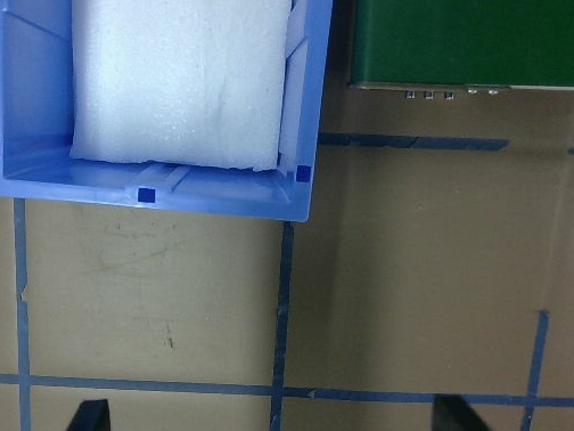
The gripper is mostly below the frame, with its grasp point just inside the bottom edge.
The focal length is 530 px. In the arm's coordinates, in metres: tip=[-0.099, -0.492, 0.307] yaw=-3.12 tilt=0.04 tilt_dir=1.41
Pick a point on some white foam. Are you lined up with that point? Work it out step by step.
White foam: at (179, 29)
Going straight down, the gripper lands at: (245, 235)
Gap right in the picture ~ -0.048 m
Gap up in the picture ~ 0.168 m
Picture right, in the arm's axes = (cos(yaw), sin(yaw)) = (cos(-3.12), sin(-3.12)) = (-1.000, -0.022)
Picture up, in the arm's axes = (-sin(yaw), cos(yaw)) = (0.022, -1.000)
Move = gap right * picture right + gap up * picture up = -0.048 * (-1.000, -0.022) + 0.168 * (0.022, -1.000) = (0.052, -0.167) m
New position = tip + move = (-0.099, -0.492) + (0.052, -0.167) = (-0.047, -0.659) m
Length of the move = sqrt(0.052**2 + (-0.167)**2) = 0.175 m
Lined up (within 0.02 m)? 0.175 >= 0.02, so no
